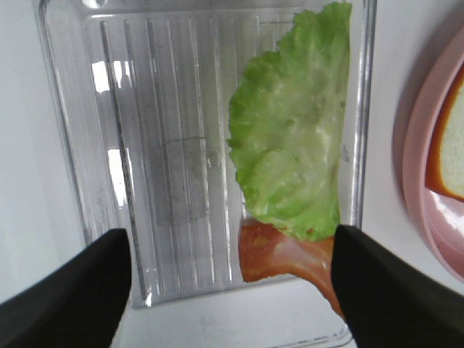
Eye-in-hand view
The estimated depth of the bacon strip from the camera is 22.5 cm.
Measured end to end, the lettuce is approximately 9.4 cm.
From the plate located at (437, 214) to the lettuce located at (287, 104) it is 16.3 cm.
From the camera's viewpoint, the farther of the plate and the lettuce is the plate.
